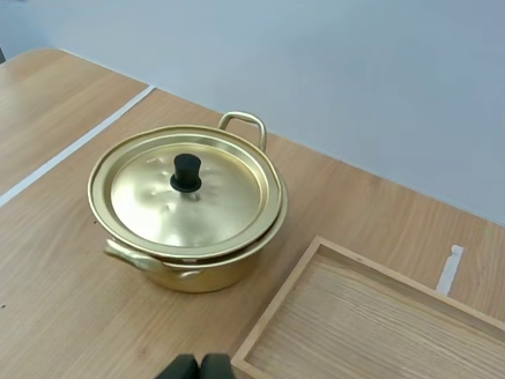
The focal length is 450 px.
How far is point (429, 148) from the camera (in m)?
0.48
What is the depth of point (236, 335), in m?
0.39
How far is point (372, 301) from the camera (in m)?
0.41
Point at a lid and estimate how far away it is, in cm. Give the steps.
Pixel: (184, 191)
Edges: (89, 192), (280, 192)
Apparent span = 280 − 89 = 191 px
Real span ≈ 16.6 cm
Depth = focal length × real span ÷ apparent span = 450 × 16.6 ÷ 191 = 39.1 cm
